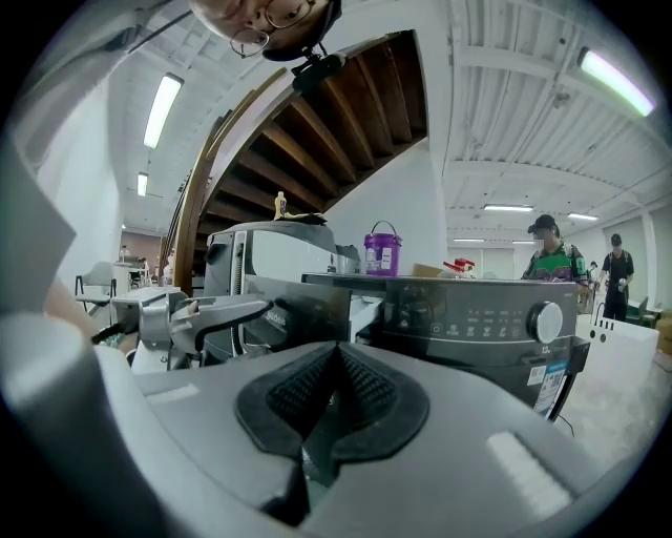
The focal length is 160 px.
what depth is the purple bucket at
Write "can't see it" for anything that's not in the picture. about 0.62 m
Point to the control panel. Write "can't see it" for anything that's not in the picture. x=471, y=315
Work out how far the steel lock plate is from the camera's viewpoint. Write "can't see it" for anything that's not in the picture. can't see it
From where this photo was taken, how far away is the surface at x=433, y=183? about 1.51 m
